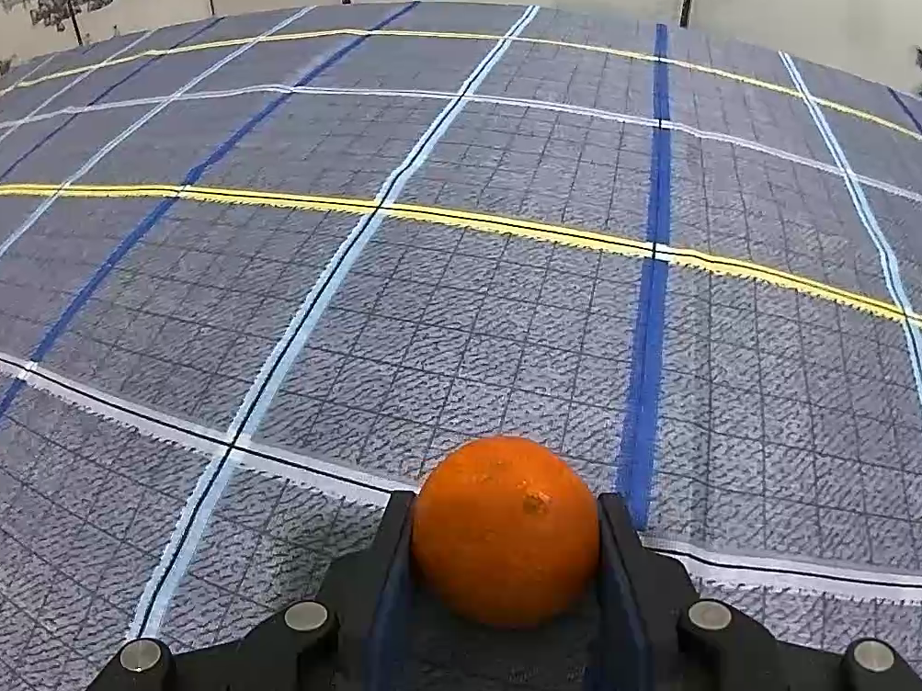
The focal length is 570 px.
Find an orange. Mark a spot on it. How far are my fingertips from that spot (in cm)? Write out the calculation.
Where the fingertips would meet: at (508, 519), depth ≈ 12.9 cm
Orange: at (506, 526), depth ≈ 9.7 cm
Ahead = object depth - fingertip depth = 9.7 - 12.9 = -3.2 cm
Right of the fingertips ≈ -0.1 cm
Down from the fingertips ≈ -0.8 cm
Distance = √(ahead² + right² + down²) = √((-3.2)² + (-0.1)² + (-0.8)²) = 3.3 cm
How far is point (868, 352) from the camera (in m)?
0.164
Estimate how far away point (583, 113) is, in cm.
26.2
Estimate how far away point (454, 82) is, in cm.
28.6
